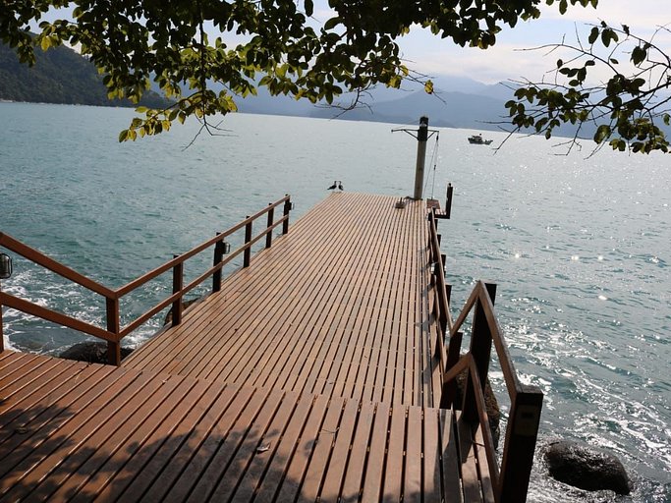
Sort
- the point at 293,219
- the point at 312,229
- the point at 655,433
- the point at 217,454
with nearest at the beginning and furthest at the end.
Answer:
1. the point at 217,454
2. the point at 655,433
3. the point at 312,229
4. the point at 293,219

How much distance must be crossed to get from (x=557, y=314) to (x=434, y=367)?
14574 millimetres

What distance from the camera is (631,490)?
410 inches

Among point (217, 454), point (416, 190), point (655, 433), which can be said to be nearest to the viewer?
point (217, 454)

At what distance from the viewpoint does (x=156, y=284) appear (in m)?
19.0

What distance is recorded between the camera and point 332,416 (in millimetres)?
4321

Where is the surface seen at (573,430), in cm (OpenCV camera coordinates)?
(524, 395, 1250)

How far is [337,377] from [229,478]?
3.32 metres

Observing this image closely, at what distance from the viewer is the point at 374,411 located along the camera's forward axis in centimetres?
442

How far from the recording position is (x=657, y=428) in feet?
42.5

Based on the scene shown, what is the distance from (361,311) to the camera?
938cm

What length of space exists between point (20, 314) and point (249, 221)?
877cm

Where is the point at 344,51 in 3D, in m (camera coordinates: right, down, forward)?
(0.07, -1.64, 4.68)

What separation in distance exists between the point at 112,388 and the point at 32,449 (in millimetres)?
932

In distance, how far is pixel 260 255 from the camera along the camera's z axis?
12.9 metres

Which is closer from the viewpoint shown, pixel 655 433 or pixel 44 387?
pixel 44 387

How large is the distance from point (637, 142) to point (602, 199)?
208 ft

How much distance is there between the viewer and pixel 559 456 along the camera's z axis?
35.3 ft

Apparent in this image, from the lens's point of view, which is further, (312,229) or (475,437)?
(312,229)

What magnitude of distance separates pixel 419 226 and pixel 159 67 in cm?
1260

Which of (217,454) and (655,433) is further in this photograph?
(655,433)

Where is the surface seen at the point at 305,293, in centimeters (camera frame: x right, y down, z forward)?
(-55, 76, 1036)

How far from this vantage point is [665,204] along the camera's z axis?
61.9 metres
